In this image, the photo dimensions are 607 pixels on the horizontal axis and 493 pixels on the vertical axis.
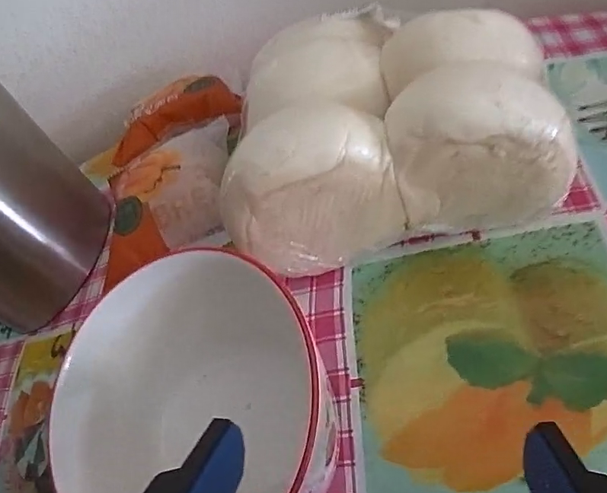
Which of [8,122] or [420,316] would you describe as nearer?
[420,316]

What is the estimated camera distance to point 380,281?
0.200m

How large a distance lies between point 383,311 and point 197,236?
10.3 centimetres

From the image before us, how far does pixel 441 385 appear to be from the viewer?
16.4 cm

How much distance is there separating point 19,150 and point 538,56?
28.8 cm

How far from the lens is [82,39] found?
0.336m

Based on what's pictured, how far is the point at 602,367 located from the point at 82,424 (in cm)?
19.8

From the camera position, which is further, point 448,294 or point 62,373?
point 448,294

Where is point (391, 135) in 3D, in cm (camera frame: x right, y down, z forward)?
(3.1, -4.0, 16.3)

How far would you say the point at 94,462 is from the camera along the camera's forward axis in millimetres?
153

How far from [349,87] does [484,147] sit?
0.066m

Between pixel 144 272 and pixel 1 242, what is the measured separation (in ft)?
0.496

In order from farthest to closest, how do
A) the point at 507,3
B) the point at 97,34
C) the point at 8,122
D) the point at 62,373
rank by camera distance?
1. the point at 97,34
2. the point at 507,3
3. the point at 8,122
4. the point at 62,373

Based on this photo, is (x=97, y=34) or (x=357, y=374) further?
(x=97, y=34)

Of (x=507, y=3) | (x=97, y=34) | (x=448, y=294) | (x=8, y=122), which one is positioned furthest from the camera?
(x=97, y=34)

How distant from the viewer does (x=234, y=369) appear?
0.629ft

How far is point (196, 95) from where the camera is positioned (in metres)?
0.286

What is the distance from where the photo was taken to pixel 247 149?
6.98 inches

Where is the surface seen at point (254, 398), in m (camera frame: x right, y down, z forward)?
(-0.021, 0.061, 0.184)

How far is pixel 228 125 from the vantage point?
284mm

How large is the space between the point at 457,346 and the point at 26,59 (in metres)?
0.413

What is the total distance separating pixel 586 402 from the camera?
13.7 centimetres

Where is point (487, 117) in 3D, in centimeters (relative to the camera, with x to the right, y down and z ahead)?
(6.0, -4.5, 14.6)
